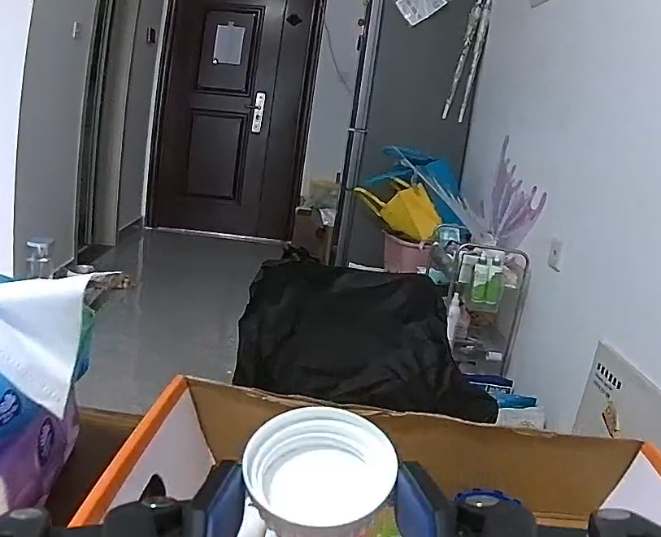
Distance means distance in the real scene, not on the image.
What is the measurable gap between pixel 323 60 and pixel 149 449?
172.70 inches

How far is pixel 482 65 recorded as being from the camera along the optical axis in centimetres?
272.2

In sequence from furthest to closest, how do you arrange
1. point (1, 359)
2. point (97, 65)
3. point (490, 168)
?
point (97, 65)
point (490, 168)
point (1, 359)

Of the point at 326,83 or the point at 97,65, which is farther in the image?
the point at 326,83

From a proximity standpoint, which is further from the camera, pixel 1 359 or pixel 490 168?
pixel 490 168

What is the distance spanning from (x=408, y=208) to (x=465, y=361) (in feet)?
2.572

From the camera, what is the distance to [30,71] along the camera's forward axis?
2.275 meters

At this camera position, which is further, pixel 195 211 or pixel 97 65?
pixel 195 211

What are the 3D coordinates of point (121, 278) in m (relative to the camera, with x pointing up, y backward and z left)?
(-0.039, -3.153, 1.125)

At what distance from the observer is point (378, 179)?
105.86 inches

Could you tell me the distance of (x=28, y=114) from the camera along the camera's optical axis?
2.339 m

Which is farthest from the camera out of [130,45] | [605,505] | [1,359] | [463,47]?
[130,45]

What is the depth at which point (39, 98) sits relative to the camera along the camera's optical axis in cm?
243.3

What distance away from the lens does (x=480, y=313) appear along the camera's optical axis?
6.204ft

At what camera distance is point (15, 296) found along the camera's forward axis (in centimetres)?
31.3

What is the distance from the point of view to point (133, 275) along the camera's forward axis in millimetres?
3320

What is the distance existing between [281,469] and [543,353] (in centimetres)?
168.5

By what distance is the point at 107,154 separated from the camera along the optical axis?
363.7 centimetres

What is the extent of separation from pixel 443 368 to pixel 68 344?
1136 millimetres

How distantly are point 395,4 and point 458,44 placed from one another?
353 mm

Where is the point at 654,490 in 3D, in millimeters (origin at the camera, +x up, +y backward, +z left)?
(-140, -337, -213)

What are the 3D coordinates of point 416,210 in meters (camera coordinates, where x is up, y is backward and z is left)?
(0.245, -2.500, -0.355)

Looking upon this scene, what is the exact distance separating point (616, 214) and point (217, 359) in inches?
64.29
